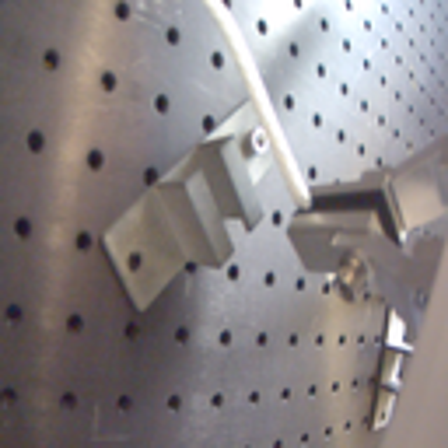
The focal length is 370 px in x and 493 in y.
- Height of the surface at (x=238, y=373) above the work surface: 0.0 cm
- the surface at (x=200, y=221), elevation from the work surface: 2.8 cm
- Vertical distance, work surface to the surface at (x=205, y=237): 2.7 cm
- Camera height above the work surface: 14.4 cm
